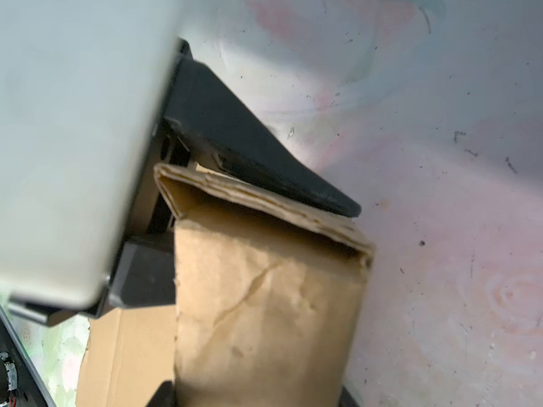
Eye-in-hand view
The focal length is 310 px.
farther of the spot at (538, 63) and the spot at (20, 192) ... The spot at (538, 63).
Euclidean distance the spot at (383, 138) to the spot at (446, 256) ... 0.08 metres.
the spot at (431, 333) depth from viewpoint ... 0.19 metres.
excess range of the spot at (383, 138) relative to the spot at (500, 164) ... 0.03 metres.
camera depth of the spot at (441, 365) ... 0.19 metres.
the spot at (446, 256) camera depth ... 0.20 metres.
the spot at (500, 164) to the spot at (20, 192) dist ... 0.22 metres.
